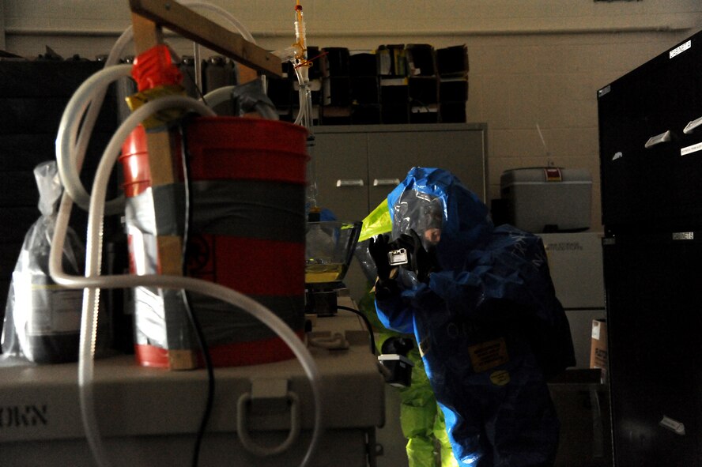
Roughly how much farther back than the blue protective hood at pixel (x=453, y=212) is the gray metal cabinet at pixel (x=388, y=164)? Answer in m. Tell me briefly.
Around 1.50 m deeper.
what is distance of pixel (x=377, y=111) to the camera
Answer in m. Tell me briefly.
Around 4.56 m.
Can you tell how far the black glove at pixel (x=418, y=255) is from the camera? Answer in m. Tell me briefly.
The black glove at pixel (x=418, y=255) sits about 2.90 m away.
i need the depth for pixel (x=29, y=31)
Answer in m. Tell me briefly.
It's about 4.80 m away.
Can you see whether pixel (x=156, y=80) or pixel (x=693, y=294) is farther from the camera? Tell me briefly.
pixel (x=693, y=294)
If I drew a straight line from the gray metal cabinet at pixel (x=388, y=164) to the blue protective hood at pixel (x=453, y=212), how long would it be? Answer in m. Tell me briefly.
Just about 1.54 m.
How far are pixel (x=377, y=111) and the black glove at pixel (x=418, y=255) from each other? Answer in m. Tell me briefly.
Best guess: 1.81 m.
